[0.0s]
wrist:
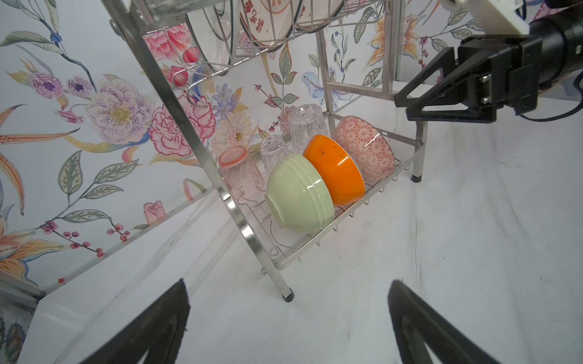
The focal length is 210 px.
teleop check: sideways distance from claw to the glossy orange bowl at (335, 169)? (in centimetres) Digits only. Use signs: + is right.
7
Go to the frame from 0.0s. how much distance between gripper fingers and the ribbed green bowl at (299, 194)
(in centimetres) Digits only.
17
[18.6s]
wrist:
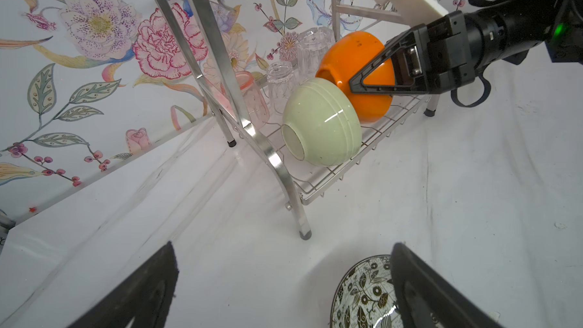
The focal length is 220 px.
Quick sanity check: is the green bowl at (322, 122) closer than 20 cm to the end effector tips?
Yes
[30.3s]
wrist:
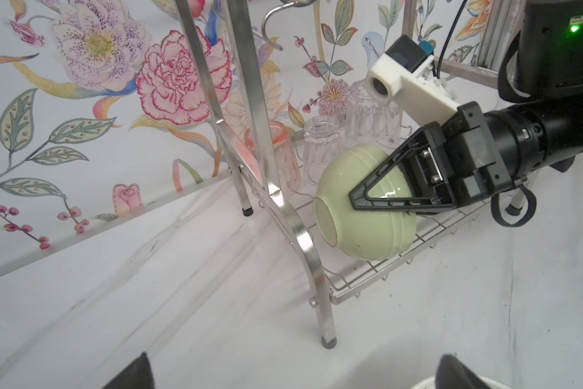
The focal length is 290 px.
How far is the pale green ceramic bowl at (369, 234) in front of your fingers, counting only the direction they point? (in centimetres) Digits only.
16
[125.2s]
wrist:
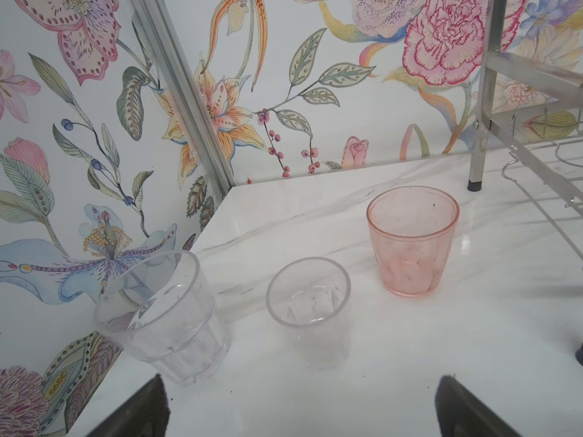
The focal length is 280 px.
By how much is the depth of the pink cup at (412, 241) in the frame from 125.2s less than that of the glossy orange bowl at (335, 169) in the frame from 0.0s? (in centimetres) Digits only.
7
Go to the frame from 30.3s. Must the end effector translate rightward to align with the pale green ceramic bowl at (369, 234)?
Yes
